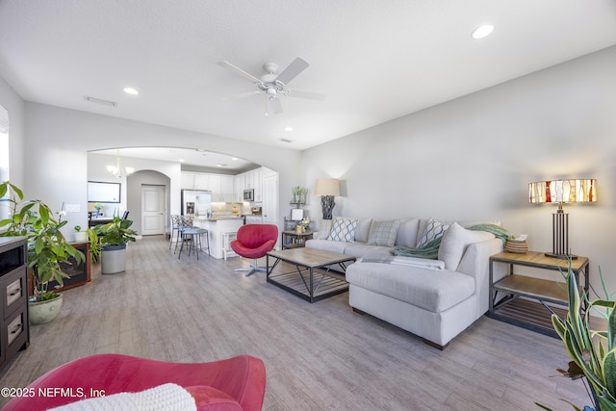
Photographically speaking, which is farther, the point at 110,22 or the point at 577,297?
the point at 110,22

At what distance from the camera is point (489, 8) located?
190cm

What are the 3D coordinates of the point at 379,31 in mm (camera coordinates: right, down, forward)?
(622, -1512, 2123)

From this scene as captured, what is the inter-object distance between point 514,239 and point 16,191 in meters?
4.94

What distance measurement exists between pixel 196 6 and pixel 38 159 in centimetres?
352

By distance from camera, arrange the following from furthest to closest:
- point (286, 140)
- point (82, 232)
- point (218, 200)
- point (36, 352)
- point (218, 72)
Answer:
1. point (218, 200)
2. point (286, 140)
3. point (82, 232)
4. point (218, 72)
5. point (36, 352)

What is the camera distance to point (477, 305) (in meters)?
2.35

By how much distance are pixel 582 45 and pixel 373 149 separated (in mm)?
2723

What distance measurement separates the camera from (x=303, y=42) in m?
2.26

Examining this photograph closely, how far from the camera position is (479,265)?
2.33m

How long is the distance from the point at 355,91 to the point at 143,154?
6665mm

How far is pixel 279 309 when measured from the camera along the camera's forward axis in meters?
2.76

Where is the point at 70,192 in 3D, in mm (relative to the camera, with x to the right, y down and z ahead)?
(-3642, -207, 3754)

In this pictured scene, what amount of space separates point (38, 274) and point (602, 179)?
18.6 ft

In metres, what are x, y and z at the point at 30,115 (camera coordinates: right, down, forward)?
(-3.93, -1.27, 3.46)

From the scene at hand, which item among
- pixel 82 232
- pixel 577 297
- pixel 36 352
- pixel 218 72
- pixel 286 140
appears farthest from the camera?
pixel 286 140

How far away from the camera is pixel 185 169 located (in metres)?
8.59

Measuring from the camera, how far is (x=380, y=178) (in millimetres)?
4535

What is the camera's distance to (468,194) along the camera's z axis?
338 cm

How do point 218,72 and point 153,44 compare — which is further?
point 218,72

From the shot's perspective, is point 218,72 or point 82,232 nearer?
point 218,72

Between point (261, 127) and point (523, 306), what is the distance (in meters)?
4.55

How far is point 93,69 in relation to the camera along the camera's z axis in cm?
266
